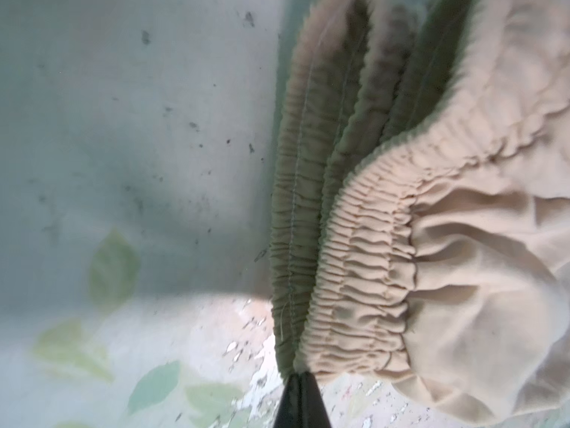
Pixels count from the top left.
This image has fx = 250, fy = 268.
**What's the range from the camera to the spot at pixel <563, 258>?**
10.9 cm.

**Work out how far the spot at pixel <363, 192> is from the spot at pixel <112, 74>.**
9.1 cm.

**is the spot at pixel <363, 192> more distant from the lens than the spot at pixel <469, 40>
(yes/no)**
Yes.

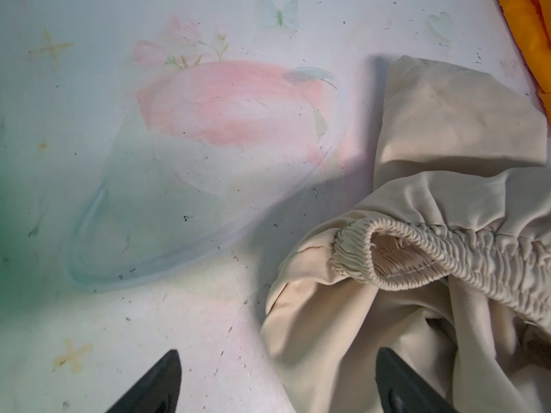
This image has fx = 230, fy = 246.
**What's the range from the camera to the spot at pixel <219, 167>?**
20.0 cm.

**Work out how far the spot at pixel <336, 380> is from the spot at pixel <91, 234>.**
20.5 cm.

**is the spot at pixel <3, 56> more distant from the lens than the spot at pixel <336, 380>
(yes/no)**
Yes.

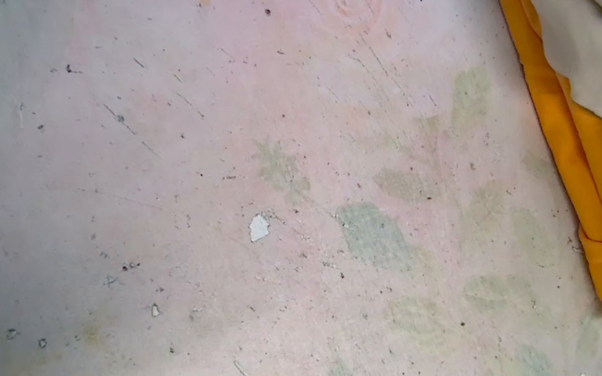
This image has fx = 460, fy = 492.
**What's the range from the camera to the spot at pixel <399, 330>?**
23.8 cm.

**Work out how far the spot at pixel <489, 111> is from the spot at pixel <120, 129>.**
22.2 cm.

**is the spot at pixel <489, 111> more distant from the lens than the spot at pixel <175, 170>
(yes/no)**
Yes.

